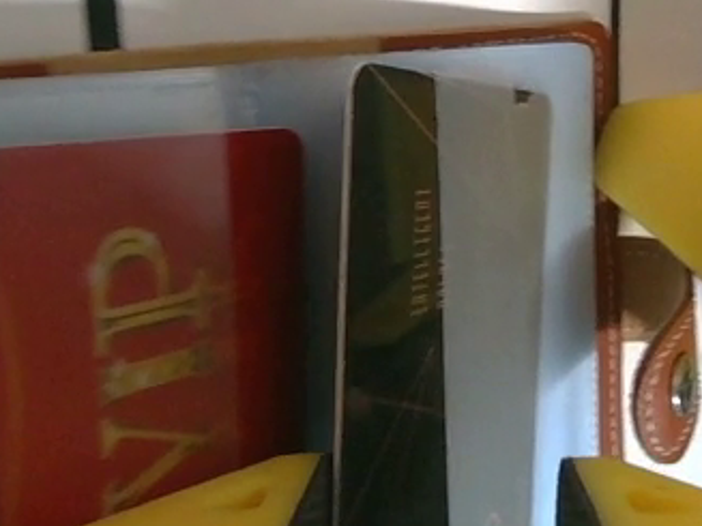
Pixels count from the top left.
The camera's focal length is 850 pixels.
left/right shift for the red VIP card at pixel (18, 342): Left 3.6 centimetres
